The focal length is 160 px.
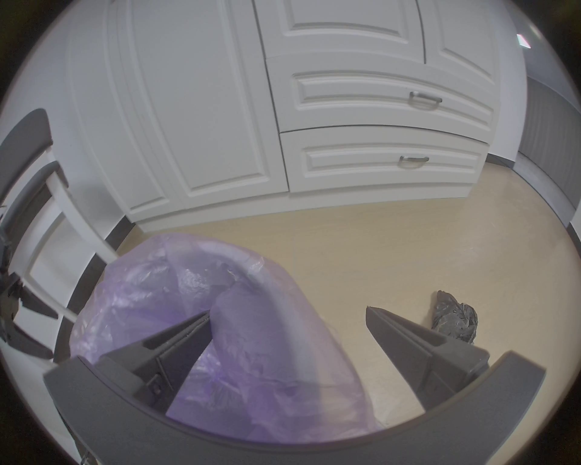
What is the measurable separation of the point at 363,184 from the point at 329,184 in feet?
0.36

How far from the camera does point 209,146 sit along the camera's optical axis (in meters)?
0.38

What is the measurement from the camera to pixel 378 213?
0.48 meters

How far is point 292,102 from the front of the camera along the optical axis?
30.3 centimetres

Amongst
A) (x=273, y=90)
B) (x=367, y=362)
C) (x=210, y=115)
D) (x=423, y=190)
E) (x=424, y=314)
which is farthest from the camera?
(x=423, y=190)

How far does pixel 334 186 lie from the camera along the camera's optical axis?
0.47 meters

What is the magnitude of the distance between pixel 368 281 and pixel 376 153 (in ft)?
1.14

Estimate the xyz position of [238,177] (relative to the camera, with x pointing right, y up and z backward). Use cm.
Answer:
(-15.9, 16.9, -45.4)

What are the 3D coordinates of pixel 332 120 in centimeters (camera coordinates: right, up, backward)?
(10.5, 27.7, -32.8)

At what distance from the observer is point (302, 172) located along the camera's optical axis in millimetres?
437

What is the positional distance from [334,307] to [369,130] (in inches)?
17.19

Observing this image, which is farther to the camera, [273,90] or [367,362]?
[273,90]

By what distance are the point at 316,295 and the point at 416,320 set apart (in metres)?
0.22

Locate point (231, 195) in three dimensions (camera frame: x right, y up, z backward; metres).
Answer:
(-0.194, 0.125, -0.494)

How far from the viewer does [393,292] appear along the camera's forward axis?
0.964ft

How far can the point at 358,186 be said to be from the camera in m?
0.47

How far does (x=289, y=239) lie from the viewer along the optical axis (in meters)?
0.46

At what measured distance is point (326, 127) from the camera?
34.5 centimetres

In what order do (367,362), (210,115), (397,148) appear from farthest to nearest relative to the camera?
1. (397,148)
2. (210,115)
3. (367,362)

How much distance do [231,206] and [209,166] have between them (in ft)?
0.53

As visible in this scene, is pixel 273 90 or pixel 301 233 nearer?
pixel 273 90

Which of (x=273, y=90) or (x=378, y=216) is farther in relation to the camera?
(x=378, y=216)

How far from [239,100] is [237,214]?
1.233 feet
